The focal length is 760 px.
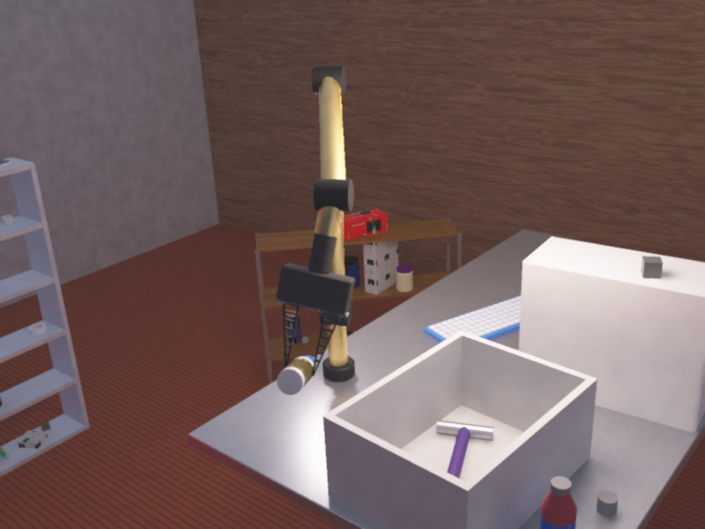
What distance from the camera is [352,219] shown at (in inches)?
113.36

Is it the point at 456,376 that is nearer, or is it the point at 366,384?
the point at 456,376

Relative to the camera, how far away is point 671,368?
1.471 m

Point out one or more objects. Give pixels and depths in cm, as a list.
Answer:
- bottle (295, 375): 131.3 cm
- cylinder (607, 503): 127.3 cm
- block (651, 267): 146.3 cm

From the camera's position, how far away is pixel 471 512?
113.0 cm

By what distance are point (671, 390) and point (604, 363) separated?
134 millimetres

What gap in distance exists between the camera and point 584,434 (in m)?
1.387

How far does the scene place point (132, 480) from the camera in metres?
2.723

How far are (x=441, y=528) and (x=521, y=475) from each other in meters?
0.161

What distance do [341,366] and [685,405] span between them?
0.714m

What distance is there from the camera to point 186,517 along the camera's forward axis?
253.1 cm

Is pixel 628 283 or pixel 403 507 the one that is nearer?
pixel 403 507

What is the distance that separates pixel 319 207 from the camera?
1.323 metres

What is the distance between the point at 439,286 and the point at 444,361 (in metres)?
0.674

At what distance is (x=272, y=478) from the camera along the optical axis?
55.79 inches

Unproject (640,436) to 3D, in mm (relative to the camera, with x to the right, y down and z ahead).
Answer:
(562, 336, 1485)

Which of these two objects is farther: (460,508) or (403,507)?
(403,507)

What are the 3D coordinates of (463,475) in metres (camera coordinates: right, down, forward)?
(0.204, 0.387, 1.395)
